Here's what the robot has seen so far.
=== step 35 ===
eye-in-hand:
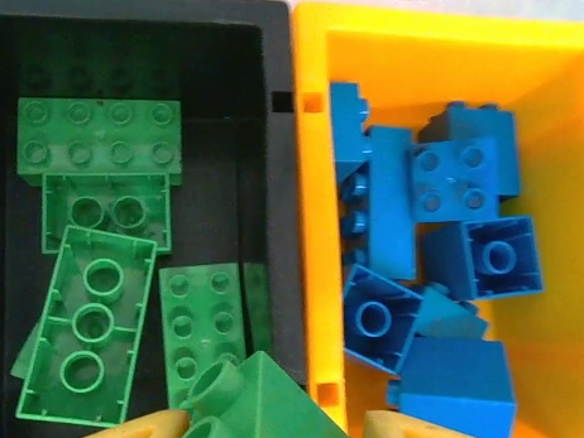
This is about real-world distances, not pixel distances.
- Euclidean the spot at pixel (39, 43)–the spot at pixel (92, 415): 0.125 m
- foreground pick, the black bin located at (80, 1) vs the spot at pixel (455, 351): The black bin located at (80, 1)
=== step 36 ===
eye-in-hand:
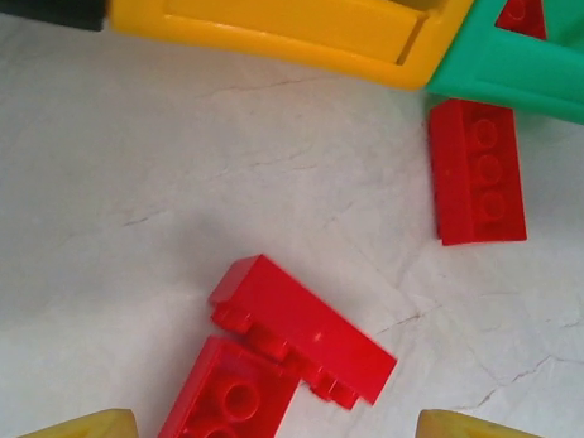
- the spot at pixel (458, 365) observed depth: 0.224 m
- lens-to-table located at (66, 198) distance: 0.168 m
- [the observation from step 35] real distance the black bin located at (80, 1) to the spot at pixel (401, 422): 0.143 m
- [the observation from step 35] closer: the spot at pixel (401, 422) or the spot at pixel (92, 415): The spot at pixel (401, 422)
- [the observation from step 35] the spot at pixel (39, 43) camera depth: 0.155 m
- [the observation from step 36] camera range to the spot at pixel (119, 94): 0.182 m
